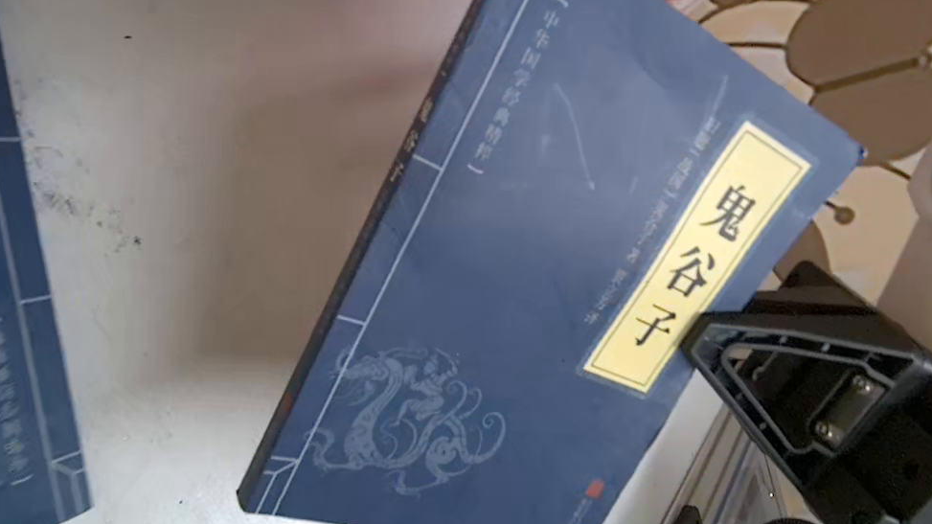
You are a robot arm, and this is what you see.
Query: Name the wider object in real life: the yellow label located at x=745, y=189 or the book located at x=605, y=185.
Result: the book
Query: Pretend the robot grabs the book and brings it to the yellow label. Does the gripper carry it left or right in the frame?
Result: right
